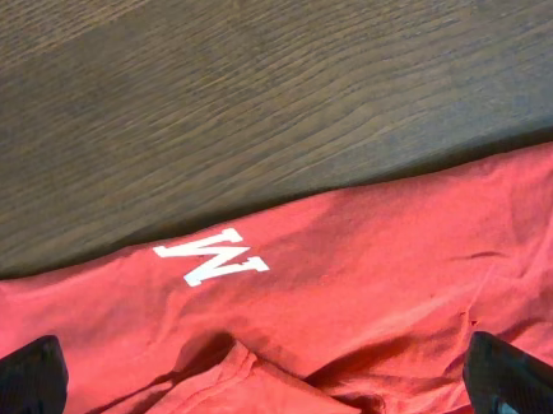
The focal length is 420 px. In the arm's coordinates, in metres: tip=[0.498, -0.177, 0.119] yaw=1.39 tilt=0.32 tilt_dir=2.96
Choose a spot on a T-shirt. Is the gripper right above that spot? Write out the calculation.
T-shirt: at (277, 325)
Spot straight below the gripper: (266, 246)
Error right in the picture ≈ 0.006 m
Error up in the picture ≈ -0.040 m
Picture right, in the arm's axes = (cos(yaw), sin(yaw)) = (cos(1.39), sin(1.39)) = (0.180, 0.984)
Picture up, in the arm's axes = (-sin(yaw), cos(yaw)) = (-0.984, 0.180)
Move = error right · picture right + error up · picture up = 0.006 · (0.180, 0.984) + (-0.040) · (-0.984, 0.180) = (0.040, -0.001) m
New position = tip + move = (0.498, -0.177) + (0.040, -0.001) = (0.538, -0.178) m
Distance to move = √(0.040² + (-0.001)²) = 0.040 m
Lined up (within 0.02 m)? 0.040 ≥ 0.02, so no
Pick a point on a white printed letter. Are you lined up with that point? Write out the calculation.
White printed letter: at (212, 268)
Spot straight below the gripper: (266, 246)
Error right in the picture ≈ -0.026 m
Error up in the picture ≈ -0.011 m
Picture right, in the arm's axes = (cos(yaw), sin(yaw)) = (cos(1.39), sin(1.39)) = (0.180, 0.984)
Picture up, in the arm's axes = (-sin(yaw), cos(yaw)) = (-0.984, 0.180)
Move = error right · picture right + error up · picture up = -0.026 · (0.180, 0.984) + (-0.011) · (-0.984, 0.180) = (0.006, -0.028) m
New position = tip + move = (0.498, -0.177) + (0.006, -0.028) = (0.504, -0.205) m
Distance to move = √(0.006² + (-0.028)²) = 0.029 m
Lined up (within 0.02 m)? 0.029 ≥ 0.02, so no
